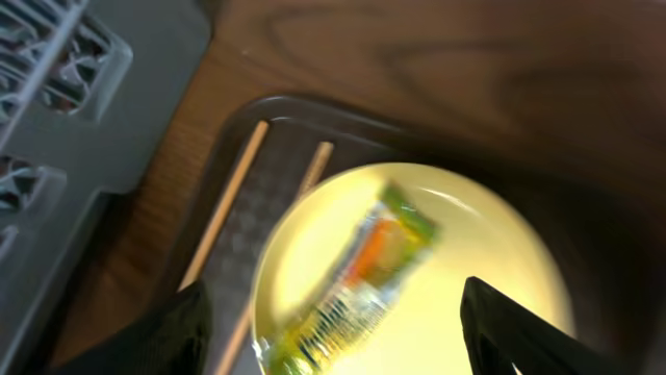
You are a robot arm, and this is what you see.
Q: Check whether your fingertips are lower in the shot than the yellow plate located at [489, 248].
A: Yes.
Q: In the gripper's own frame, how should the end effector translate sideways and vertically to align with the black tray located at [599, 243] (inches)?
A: It's 6.7in right and 2.0in down in the gripper's frame.
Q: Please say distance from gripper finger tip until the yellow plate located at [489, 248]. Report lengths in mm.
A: Distance is 156mm.
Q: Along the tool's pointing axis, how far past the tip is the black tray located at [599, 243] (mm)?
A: Something like 108mm.
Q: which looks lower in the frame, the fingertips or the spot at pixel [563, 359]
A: The spot at pixel [563, 359] is lower in the frame.
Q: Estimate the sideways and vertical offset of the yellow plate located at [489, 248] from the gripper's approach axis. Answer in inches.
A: Shift 4.0in right and 2.1in down.
